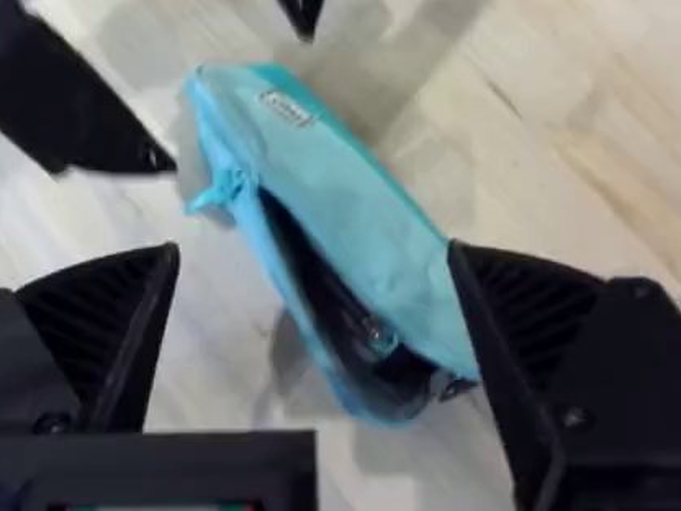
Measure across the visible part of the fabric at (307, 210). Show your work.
Real span ≈ 19.6 cm
Endpoints: (198, 69), (417, 353)
Span in pixels = √((417 − 198)² + (353 − 69)²) = 359 px
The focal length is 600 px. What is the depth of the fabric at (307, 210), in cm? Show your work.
Distance from the camera = focal length × real span ÷ span in pixels = 600 × 19.6 ÷ 359 = 32.8 cm
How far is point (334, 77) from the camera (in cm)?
39.1
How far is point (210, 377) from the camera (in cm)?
38.4
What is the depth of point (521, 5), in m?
0.372
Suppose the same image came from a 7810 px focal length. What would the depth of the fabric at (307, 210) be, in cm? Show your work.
Distance from the camera = focal length × real span ÷ span in pixels = 7810 × 19.6 ÷ 359 = 426.4 cm
